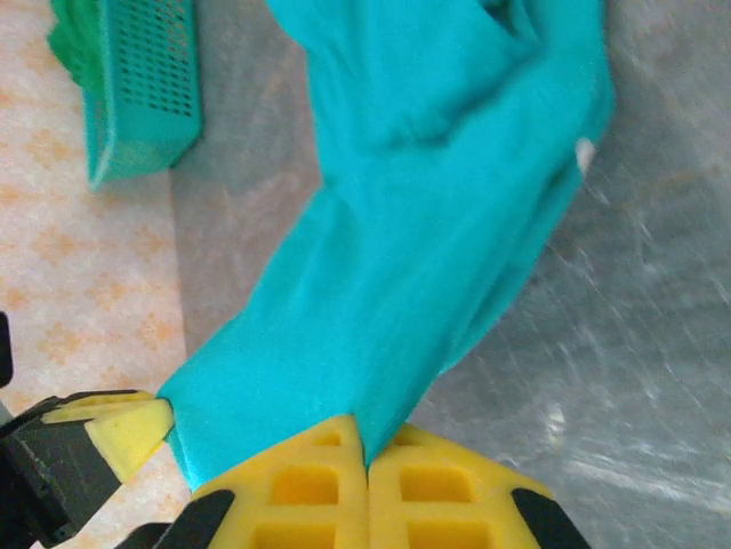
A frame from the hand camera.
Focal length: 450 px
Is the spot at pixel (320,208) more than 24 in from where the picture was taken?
No
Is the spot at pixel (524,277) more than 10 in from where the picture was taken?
No
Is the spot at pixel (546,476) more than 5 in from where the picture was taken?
Yes
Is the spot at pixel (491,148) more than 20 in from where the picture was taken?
No
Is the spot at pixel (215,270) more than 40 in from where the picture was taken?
No
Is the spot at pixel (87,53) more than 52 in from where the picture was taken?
No
